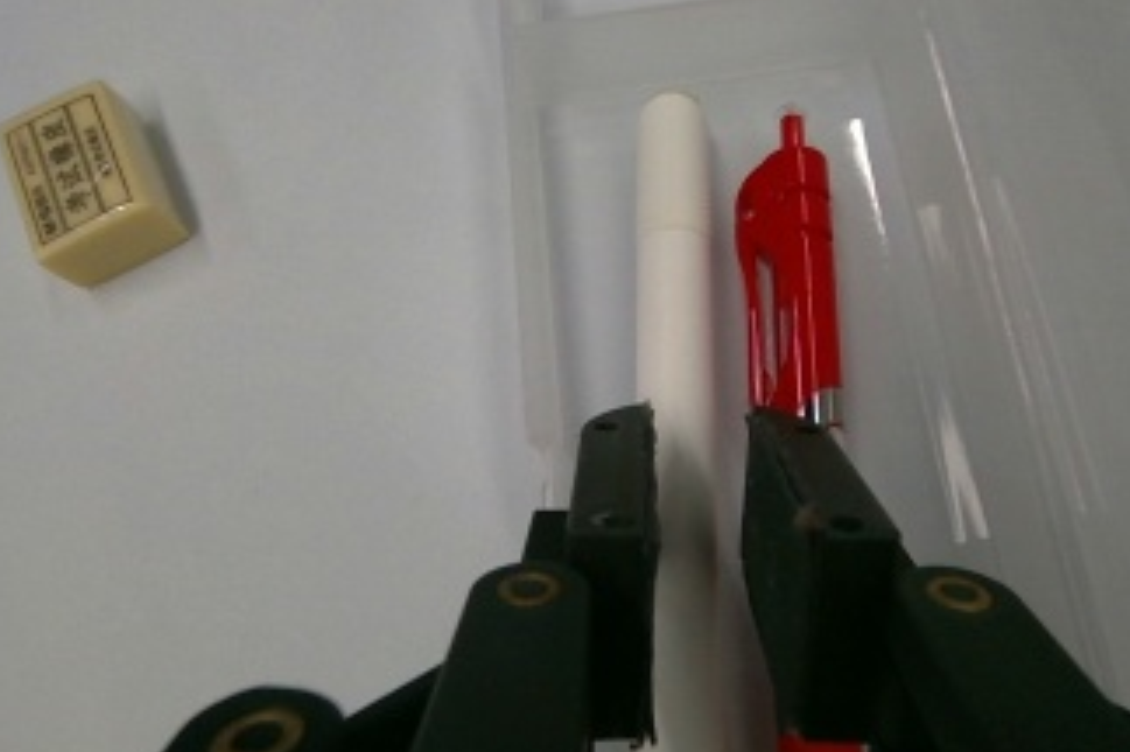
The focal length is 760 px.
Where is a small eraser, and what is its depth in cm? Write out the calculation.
Pixel: (89, 183)
Endpoints: (45, 105), (128, 271)
Span in the image = √((128 - 45)² + (271 - 105)²) = 186 px
Actual span ≈ 3.5 cm
Depth = focal length · actual span / span in the image = 760 · 3.5 / 186 = 14.3 cm
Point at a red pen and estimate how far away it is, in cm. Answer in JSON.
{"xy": [788, 271], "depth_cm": 12.3}
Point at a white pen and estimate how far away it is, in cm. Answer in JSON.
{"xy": [676, 309], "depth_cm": 11.2}
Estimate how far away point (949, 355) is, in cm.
12.8
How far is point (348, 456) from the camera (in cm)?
13.2
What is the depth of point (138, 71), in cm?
16.1
